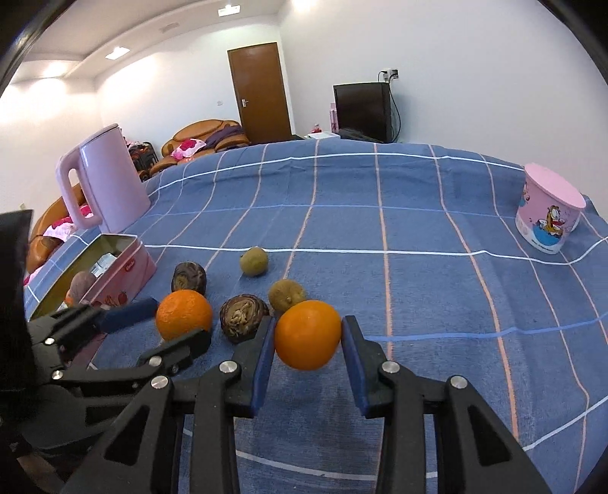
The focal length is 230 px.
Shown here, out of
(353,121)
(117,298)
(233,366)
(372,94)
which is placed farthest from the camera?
(353,121)

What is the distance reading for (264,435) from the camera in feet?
0.350

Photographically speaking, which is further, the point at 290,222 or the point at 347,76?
the point at 347,76

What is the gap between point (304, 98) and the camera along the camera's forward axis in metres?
2.831

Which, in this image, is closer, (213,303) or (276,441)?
(276,441)

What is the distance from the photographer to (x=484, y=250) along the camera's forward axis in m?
0.187

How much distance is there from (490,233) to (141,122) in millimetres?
4714

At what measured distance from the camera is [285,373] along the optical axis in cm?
13.8

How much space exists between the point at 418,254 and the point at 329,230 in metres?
0.098

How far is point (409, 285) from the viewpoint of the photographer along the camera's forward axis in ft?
0.580

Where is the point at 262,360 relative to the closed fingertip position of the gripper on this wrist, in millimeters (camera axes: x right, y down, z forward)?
(-18, 2, -45)

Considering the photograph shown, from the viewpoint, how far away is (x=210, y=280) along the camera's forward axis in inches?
8.42

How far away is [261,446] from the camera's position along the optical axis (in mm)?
101

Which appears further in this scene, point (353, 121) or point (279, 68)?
point (279, 68)

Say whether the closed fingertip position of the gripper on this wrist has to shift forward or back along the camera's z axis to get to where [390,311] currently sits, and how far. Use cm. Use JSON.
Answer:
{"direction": "forward", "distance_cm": 3.3}

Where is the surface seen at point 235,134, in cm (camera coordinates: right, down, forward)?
(-105.1, -189.3, 299.7)

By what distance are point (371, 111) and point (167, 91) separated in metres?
3.657

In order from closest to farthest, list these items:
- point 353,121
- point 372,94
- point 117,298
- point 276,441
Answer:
1. point 276,441
2. point 117,298
3. point 372,94
4. point 353,121

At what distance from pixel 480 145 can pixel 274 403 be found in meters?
1.255

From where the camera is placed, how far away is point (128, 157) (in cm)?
34.1

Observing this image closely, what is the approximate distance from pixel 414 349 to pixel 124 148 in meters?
0.560

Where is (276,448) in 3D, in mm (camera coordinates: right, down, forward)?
(-17, 106, 100)

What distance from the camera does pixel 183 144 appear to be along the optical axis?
2.789 m

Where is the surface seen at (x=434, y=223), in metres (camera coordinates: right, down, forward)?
(0.148, -0.044, 0.238)

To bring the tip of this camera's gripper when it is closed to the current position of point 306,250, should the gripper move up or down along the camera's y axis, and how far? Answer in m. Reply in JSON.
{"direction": "up", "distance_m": 0.048}

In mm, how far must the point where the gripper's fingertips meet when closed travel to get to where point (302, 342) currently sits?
24

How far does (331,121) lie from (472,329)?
2.429 m
